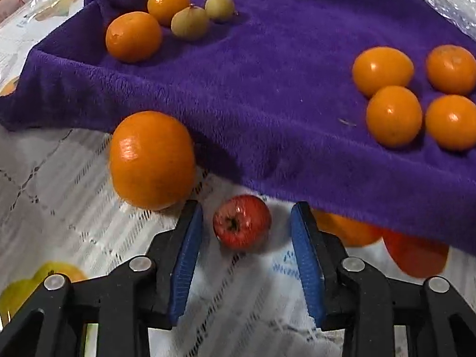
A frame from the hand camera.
Suppose the camera were aimed squarely at the apple. Which way, left or right, should it pan to center the loose orange at (x=152, y=159)?
=> left
A scanner reads this picture one horizontal line at a time, beginning with the top line. Which of the loose orange at (x=152, y=159) or the apple does it reach first?
=> the loose orange
Swinging the camera to the left, is the loose orange at (x=152, y=159) lost from view earlier or later than the middle of the current shot?
=> later
